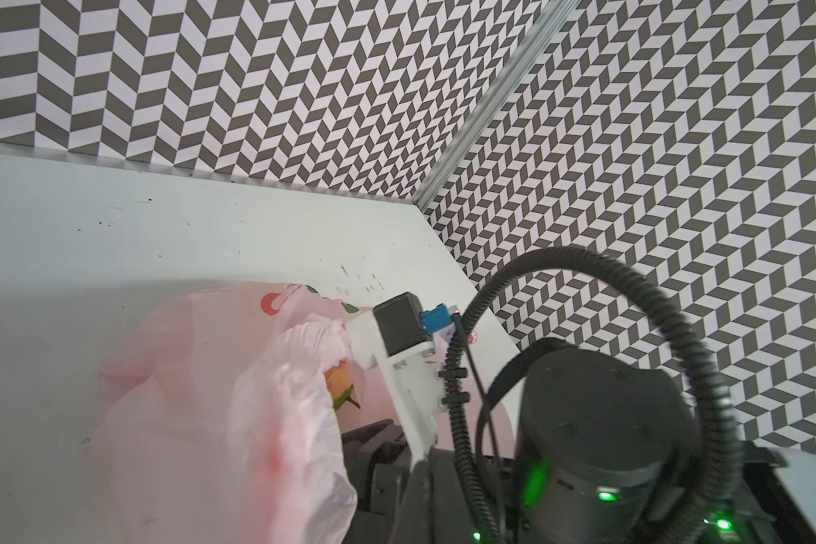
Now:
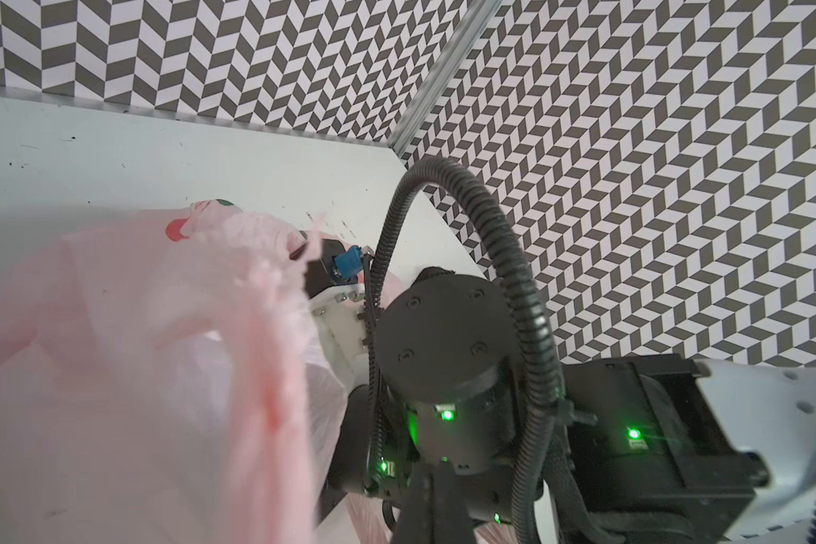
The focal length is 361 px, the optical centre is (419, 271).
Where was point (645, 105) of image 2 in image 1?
[656, 173]
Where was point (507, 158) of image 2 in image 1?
[525, 217]
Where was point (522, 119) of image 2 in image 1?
[539, 182]
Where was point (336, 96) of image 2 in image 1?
[369, 160]
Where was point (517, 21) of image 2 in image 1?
[534, 97]
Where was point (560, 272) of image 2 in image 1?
[578, 327]
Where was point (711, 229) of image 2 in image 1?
[726, 290]
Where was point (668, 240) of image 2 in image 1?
[684, 299]
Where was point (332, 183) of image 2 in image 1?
[363, 238]
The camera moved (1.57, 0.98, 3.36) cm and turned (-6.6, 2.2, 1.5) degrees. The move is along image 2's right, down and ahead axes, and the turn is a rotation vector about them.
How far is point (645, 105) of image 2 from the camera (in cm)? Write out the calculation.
In image 1: (656, 173)
Lens distortion: small, but non-square pixels can throw off triangulation
Depth by eye ≈ 54.9 cm
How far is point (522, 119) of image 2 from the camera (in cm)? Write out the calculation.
In image 1: (539, 182)
Lens distortion: small, but non-square pixels can throw off triangulation
Depth by eye ≈ 65.1 cm
